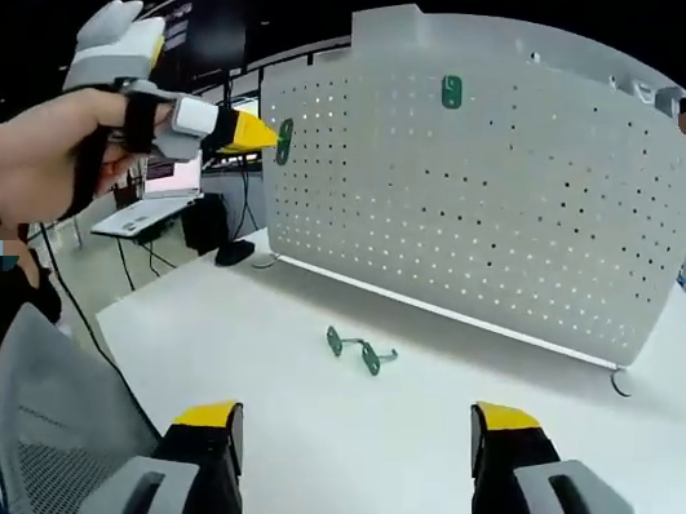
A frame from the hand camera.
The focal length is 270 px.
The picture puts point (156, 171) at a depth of 71.6 centimeters.
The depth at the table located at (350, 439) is 21.4 centimeters.
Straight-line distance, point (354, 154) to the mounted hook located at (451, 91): 16.7 centimeters.
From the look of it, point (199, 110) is 13.9 centimeters from the camera.
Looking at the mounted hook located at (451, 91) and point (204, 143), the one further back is the mounted hook located at (451, 91).
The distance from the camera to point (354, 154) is 38.1 centimeters.
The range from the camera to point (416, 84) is 29.1 centimeters.
